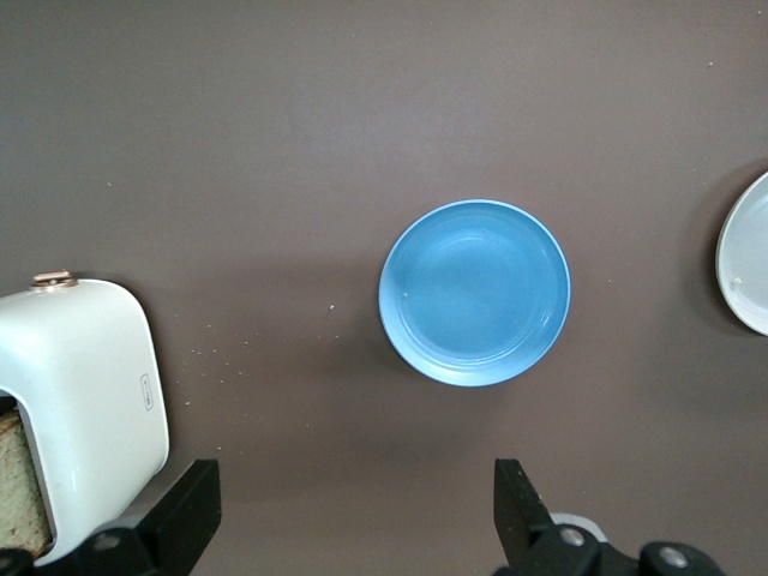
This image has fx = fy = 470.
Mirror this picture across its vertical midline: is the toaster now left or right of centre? right
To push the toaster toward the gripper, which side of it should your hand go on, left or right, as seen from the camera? left
